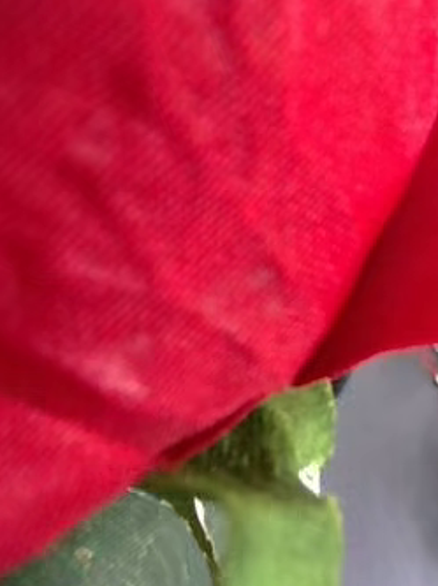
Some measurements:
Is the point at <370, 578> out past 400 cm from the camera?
No
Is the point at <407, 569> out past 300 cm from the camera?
No
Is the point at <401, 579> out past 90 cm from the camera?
Yes
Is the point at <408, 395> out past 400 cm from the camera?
No
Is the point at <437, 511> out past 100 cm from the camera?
Yes
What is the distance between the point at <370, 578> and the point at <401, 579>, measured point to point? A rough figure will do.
Somewhere around 13 cm.
